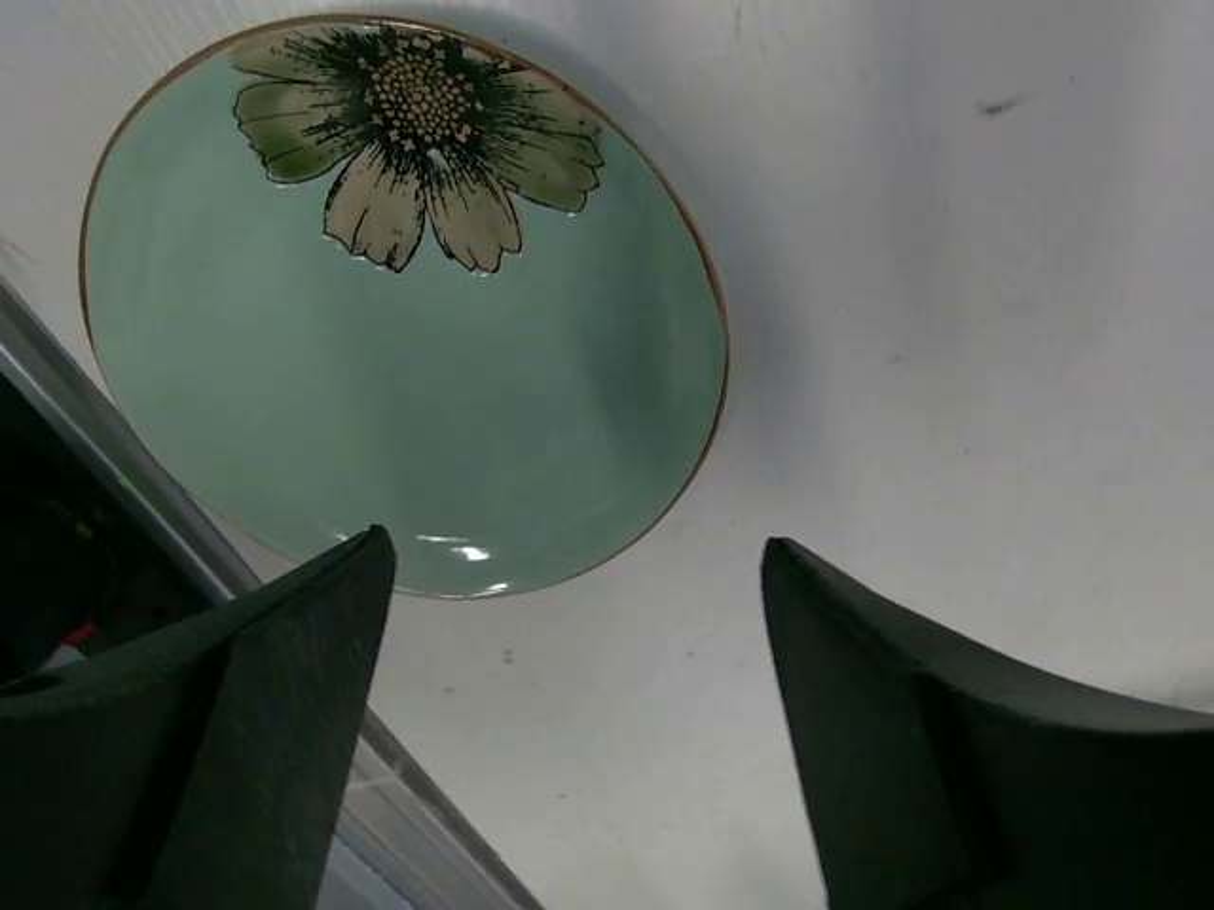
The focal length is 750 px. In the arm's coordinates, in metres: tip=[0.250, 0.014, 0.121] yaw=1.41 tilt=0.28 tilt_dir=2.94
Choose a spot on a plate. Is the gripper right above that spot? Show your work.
Plate: at (399, 292)
Spot straight below the gripper: (585, 323)
Offset right in the image ≈ -0.059 m
Offset up in the image ≈ 0.010 m
Image right, in the arm's axes = (cos(yaw), sin(yaw)) = (cos(1.41), sin(1.41)) = (0.160, 0.987)
Image up, in the arm's axes = (-sin(yaw), cos(yaw)) = (-0.987, 0.160)
Move = offset right × image right + offset up × image up = -0.059 × (0.160, 0.987) + 0.010 × (-0.987, 0.160) = (-0.019, -0.057) m
New position = tip + move = (0.250, 0.014) + (-0.019, -0.057) = (0.231, -0.043) m
Distance to move = √((-0.019)² + (-0.057)²) = 0.060 m
Lined up (within 0.02 m)? 0.060 ≥ 0.02, so no
